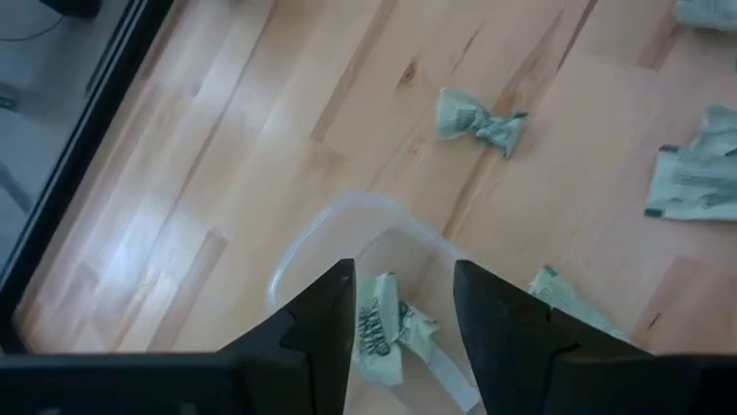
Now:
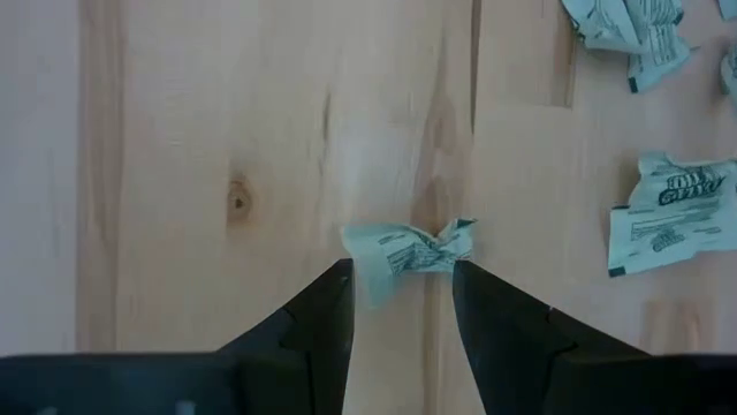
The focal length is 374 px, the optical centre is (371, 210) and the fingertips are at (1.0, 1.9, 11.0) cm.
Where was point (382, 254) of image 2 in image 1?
[456, 107]
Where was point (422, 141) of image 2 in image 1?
[518, 68]
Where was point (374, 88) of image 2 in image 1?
[502, 34]
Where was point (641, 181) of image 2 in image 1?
[703, 134]
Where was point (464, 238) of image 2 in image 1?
[516, 123]
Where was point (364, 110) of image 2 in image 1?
[491, 44]
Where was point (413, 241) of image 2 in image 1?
[477, 109]
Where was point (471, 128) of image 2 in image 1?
[558, 67]
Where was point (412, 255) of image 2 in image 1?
[473, 116]
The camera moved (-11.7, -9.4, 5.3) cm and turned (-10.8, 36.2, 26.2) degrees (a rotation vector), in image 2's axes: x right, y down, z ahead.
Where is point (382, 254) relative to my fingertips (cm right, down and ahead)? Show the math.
Match in image 1: (456, 107)
Lens distortion: small
Corrected for the turn = (456, 107) rotated by (10.8, -36.2, -26.2) degrees = (126, 38)
Parallax in x = 126 − 382 = -256 px
Pixels from centre = 126 − 371 = -245 px
Depth = (focal length × move right − pixels from centre × move ahead) ÷ parallax = (374 × (-11.7) − (-245) × 5.3) ÷ (-256) = (-4375.8 − (-1298.5)) ÷ (-256) = -3077.3 ÷ (-256) = 12.0 cm
Right of the camera = (x − centre x) × depth ÷ focal length = (382 − 371) × 12.0 ÷ 374 = 0.4 cm
Down from the camera = (y − centre y) × depth ÷ focal length = (254 − 210) × 12.0 ÷ 374 = 1.4 cm
Offset = (right, down, depth) − fingertips = (0.4, 1.4, 12.0) − (1.0, 1.9, 11.0) = (-0.6, -0.5, 1.0) cm
If I closed now, would that point be between the fingertips? maybe
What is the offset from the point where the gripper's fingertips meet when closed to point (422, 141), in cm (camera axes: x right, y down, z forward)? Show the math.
Match in image 1: (518, 68)
Lens distortion: small
Corrected for the turn = (518, 68) rotated by (10.8, -36.2, -26.2) degrees = (176, -23)
Parallax in x = 176 − 422 = -246 px
Pixels from centre = 176 − 371 = -195 px
Depth = (focal length × move right − pixels from centre × move ahead) ÷ parallax = (374 × (-11.7) − (-195) × 5.3) ÷ (-246) = (-4375.8 − (-1033.5)) ÷ (-246) = -3342.3 ÷ (-246) = 13.6 cm
Right of the camera = (x − centre x) × depth ÷ focal length = (422 − 371) × 13.6 ÷ 374 = 1.9 cm
Down from the camera = (y − centre y) × depth ÷ focal length = (141 − 210) × 13.6 ÷ 374 = -2.5 cm
Offset = (right, down, depth) − fingertips = (1.9, -2.5, 13.6) − (1.0, 1.9, 11.0) = (0.9, -4.4, 2.6) cm
If I closed now, would that point be between the fingertips? no
